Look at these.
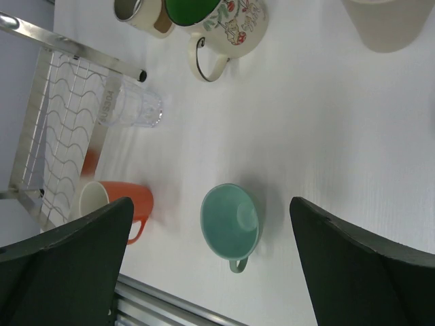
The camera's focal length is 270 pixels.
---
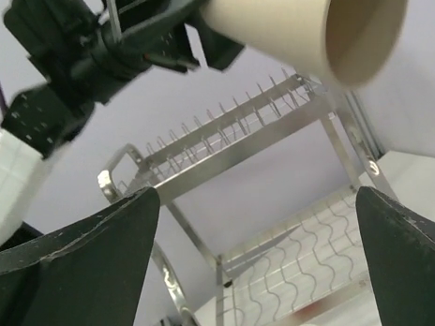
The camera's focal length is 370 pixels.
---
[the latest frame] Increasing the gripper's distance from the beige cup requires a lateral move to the left.
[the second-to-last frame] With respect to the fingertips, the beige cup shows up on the left side of the frame.
